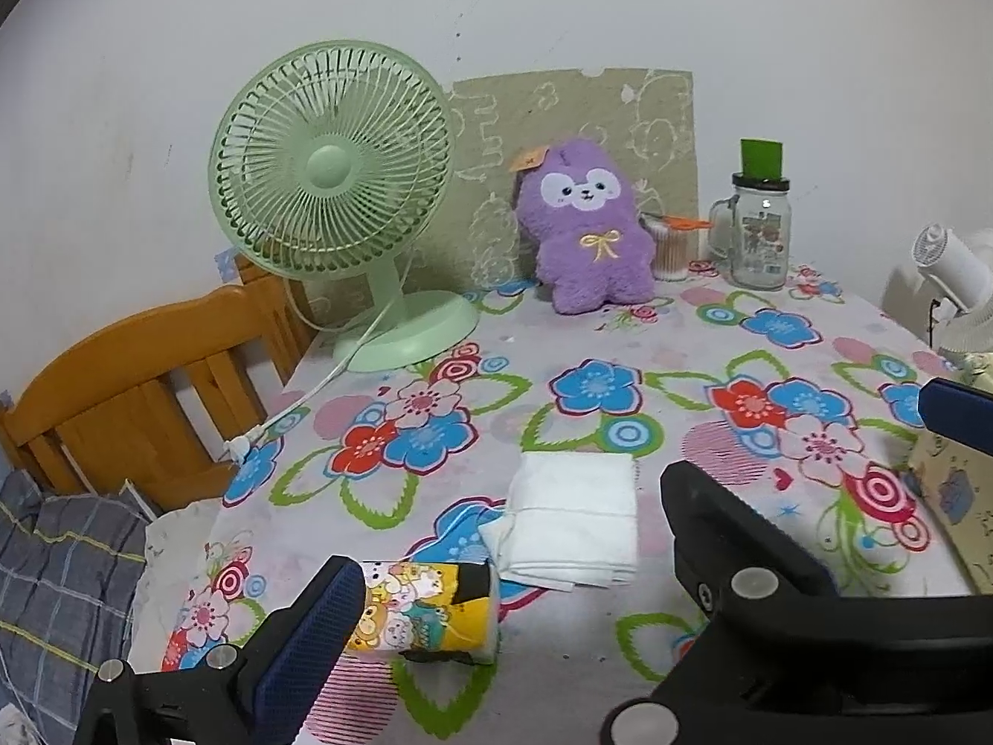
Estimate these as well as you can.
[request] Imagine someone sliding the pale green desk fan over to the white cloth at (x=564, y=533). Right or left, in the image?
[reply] right
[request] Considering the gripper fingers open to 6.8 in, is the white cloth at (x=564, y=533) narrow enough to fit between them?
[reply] Yes.
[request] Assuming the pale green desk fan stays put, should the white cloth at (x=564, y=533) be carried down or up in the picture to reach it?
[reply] up
